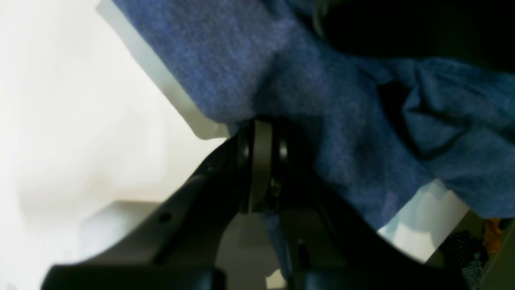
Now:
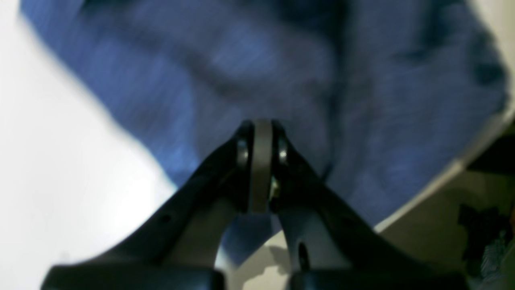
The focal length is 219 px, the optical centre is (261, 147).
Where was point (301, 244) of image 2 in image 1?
on the gripper
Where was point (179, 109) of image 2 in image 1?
[265, 42]
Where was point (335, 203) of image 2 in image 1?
on the gripper
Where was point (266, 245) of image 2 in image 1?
hidden
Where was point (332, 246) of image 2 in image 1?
on the gripper
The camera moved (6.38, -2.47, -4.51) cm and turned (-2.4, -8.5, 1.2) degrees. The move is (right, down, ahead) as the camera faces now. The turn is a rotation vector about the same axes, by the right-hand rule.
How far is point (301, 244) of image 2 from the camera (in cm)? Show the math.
In image 1: it moves with the camera, so can't triangulate
Depth ~ 7.7 cm
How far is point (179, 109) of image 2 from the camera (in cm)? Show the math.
In image 1: (265, 42)
Lens distortion: small
Without the rotation = (265, 42) rotated by (2.4, 8.5, -1.2) degrees = (296, 29)
Shift in x = 296 - 179 = 117 px
Pixels from centre = 296 - 261 = 35 px
Depth = (focal length * move right - pixels from centre * move ahead) / shift = (219 * 6.38 - 35 * (-4.51)) / 117 = (1397.22 - (-157.85)) / 117 = 1555.07 / 117 = 13.3 cm
